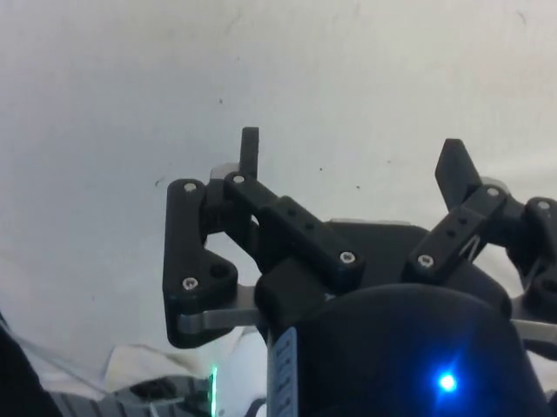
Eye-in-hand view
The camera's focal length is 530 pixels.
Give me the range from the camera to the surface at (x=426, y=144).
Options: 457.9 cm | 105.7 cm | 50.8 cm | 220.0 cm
50.8 cm
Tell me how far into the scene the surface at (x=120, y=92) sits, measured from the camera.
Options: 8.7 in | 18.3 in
18.3 in
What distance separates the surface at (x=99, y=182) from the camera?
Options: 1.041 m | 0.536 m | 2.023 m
0.536 m
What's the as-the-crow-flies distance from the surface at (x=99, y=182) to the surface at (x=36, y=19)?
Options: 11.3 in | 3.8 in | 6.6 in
6.6 in
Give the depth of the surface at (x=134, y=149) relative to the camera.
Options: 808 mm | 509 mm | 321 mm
509 mm
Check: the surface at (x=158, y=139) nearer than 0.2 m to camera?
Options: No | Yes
No
